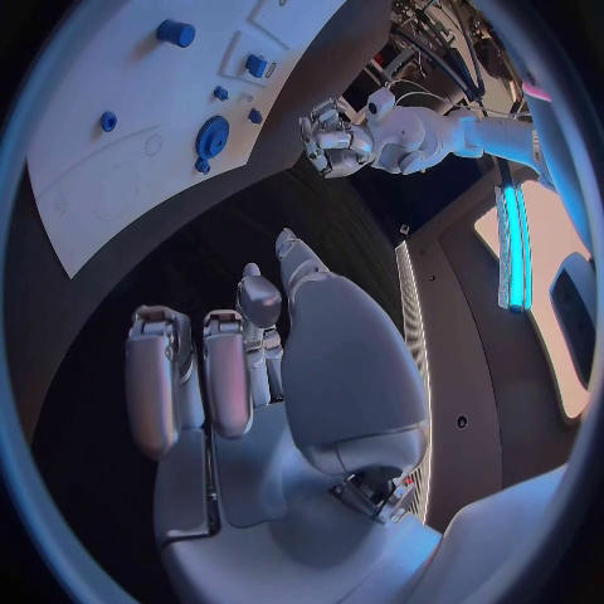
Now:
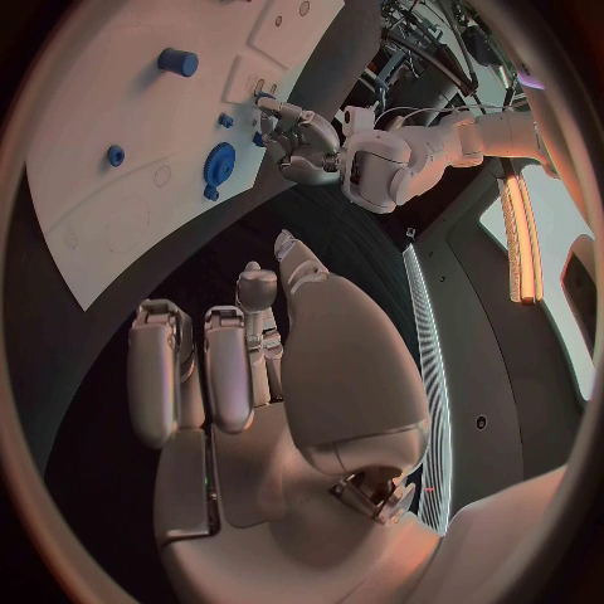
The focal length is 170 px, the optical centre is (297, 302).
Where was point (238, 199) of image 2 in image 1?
[230, 175]
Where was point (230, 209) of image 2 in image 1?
[222, 184]
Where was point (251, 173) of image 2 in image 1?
[244, 149]
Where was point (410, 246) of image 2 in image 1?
[403, 242]
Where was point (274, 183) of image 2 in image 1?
[269, 162]
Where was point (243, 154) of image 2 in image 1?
[237, 129]
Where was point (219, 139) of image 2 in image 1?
[213, 111]
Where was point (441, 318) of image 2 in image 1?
[428, 317]
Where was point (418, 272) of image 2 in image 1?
[409, 269]
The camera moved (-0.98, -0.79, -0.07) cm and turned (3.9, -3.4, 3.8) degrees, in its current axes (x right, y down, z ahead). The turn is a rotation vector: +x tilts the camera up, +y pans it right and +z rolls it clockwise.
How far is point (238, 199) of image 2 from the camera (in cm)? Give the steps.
In image 1: (230, 175)
Lens distortion: too large to triangulate
Depth by eye ≈ 38.4 cm
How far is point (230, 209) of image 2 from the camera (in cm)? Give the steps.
In image 1: (222, 184)
Lens distortion: too large to triangulate
Depth by eye ≈ 38.4 cm
